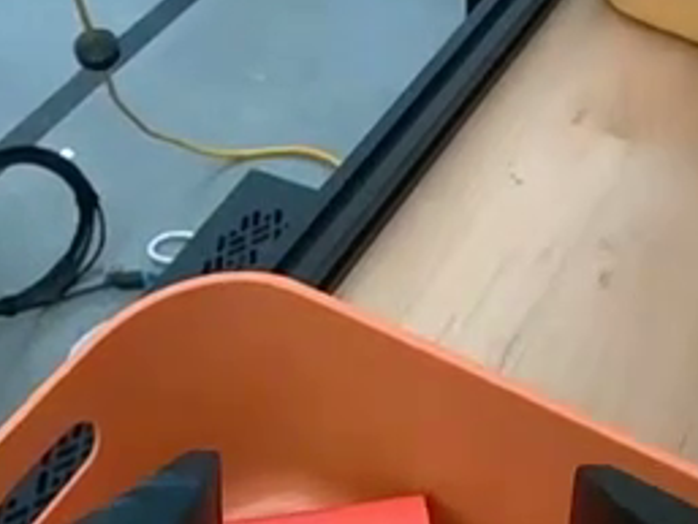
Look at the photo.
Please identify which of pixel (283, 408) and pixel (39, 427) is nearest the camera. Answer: pixel (39, 427)
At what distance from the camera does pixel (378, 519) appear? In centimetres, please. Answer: 22
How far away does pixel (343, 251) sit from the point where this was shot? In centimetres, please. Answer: 30
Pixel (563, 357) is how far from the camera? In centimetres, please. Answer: 28
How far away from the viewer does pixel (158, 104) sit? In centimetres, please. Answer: 168
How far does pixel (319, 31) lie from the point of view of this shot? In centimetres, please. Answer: 178
